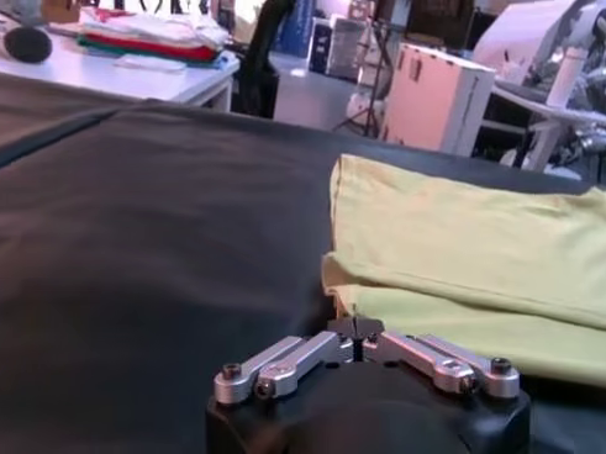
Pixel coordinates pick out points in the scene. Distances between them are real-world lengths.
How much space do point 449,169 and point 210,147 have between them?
1.070 ft

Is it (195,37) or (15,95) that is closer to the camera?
(15,95)

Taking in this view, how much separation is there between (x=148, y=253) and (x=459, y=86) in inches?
43.69

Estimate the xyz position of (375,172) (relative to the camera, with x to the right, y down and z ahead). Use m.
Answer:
(0.087, -0.065, 0.476)

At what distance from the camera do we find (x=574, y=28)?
2.45 meters

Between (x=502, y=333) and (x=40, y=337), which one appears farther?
(x=502, y=333)

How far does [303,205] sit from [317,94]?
4.55m

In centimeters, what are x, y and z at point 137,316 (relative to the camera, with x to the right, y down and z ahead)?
(-9.5, 5.2, 24.2)

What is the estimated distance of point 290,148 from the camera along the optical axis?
530 millimetres

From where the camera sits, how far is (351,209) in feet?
1.29

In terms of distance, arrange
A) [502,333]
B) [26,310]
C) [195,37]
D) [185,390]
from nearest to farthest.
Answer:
1. [185,390]
2. [26,310]
3. [502,333]
4. [195,37]

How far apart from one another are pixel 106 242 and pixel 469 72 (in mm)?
1136

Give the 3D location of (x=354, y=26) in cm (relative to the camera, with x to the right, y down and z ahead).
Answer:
(76.8, -293.7, 589.0)

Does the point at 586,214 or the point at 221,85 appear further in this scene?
the point at 221,85

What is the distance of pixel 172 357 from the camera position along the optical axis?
0.22 meters

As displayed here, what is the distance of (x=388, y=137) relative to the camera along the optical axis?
1.79m

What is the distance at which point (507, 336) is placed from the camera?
261mm

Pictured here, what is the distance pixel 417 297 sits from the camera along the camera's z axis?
27.6cm

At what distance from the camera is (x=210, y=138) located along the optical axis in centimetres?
51.6

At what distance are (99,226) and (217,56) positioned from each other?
0.73m

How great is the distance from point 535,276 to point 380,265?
13.7cm

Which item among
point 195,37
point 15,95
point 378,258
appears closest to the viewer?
point 378,258

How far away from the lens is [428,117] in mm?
1335
